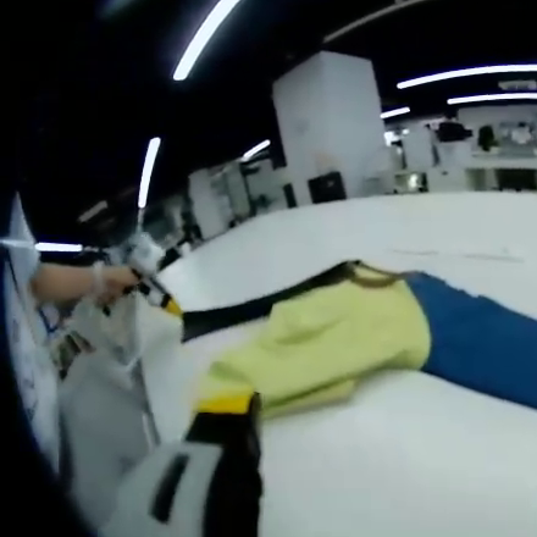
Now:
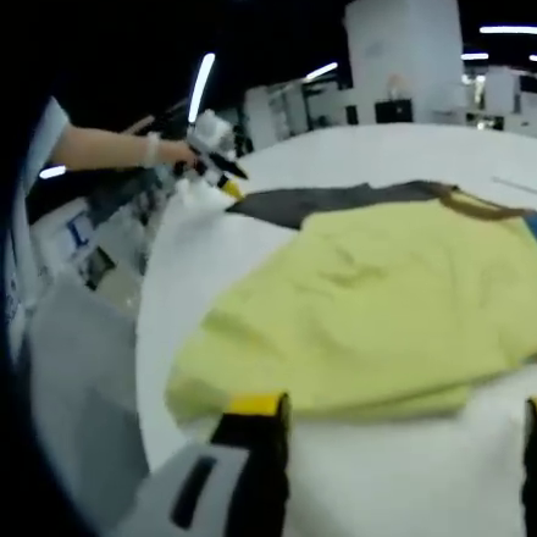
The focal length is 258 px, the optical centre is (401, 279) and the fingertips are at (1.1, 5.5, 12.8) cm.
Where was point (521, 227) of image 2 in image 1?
[403, 286]
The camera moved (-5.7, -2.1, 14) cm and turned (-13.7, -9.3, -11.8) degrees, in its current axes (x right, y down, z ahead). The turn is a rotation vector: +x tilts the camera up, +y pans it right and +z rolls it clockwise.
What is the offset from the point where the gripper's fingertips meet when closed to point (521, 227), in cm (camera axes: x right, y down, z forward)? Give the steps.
In image 1: (403, 286)
Lens distortion: too large to triangulate
Estimated depth: about 25.8 cm
Right of the camera: about 13.2 cm
Down from the camera: about -5.8 cm
From the fingertips = (right, down, depth) - fingertips = (13.2, -5.8, 25.8) - (1.1, 5.5, 12.8) = (12.1, -11.3, 13.0) cm
Between the fingers? no
